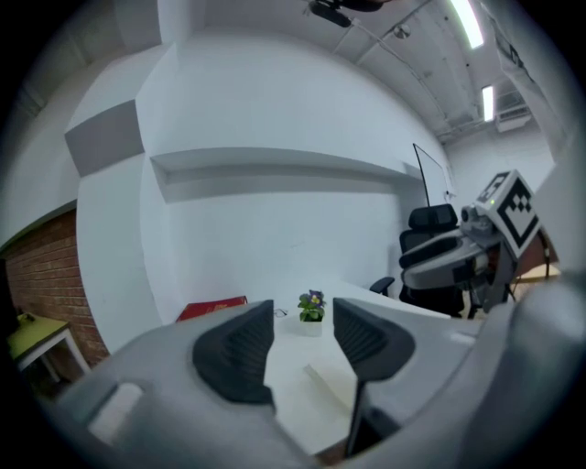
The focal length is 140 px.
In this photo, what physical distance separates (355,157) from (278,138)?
43.6 centimetres

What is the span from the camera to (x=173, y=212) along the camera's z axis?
1.524 feet

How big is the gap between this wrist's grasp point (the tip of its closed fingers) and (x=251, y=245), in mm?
531

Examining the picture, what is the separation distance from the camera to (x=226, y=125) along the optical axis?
16.57 inches

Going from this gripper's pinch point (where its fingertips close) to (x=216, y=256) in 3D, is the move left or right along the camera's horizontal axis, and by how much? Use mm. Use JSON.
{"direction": "left", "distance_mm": 352}

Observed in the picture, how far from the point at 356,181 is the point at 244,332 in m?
1.005

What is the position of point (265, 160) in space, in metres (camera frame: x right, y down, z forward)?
(-0.144, -0.333, 0.583)

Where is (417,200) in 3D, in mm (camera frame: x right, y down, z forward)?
(1411, -389, 1303)

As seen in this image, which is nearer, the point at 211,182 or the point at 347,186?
the point at 211,182

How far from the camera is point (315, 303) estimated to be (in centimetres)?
38.9

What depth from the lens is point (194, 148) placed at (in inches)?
14.88

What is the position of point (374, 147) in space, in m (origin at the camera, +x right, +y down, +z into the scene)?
(0.521, -0.580, 0.768)

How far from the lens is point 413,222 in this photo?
2.664 ft

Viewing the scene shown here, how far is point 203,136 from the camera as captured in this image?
388 mm

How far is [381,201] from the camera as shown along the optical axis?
980mm

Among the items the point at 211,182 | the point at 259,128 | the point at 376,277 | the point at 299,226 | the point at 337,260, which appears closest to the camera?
the point at 259,128

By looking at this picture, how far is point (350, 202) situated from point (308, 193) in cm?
30.5

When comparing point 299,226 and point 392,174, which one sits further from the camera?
point 392,174

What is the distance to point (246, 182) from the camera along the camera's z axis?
1.944 ft

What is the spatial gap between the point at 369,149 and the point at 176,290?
1.259 metres

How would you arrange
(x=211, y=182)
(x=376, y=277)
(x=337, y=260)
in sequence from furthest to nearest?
1. (x=376, y=277)
2. (x=337, y=260)
3. (x=211, y=182)

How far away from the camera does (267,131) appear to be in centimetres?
48.7

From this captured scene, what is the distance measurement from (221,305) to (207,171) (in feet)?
1.884

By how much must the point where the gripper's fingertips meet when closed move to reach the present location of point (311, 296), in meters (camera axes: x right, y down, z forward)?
(0.037, 0.145, 0.299)

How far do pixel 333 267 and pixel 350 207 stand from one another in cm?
38.6

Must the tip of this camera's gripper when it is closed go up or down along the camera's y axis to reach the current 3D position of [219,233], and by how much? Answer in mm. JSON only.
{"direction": "up", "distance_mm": 53}

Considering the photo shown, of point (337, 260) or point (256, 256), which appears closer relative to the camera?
point (256, 256)
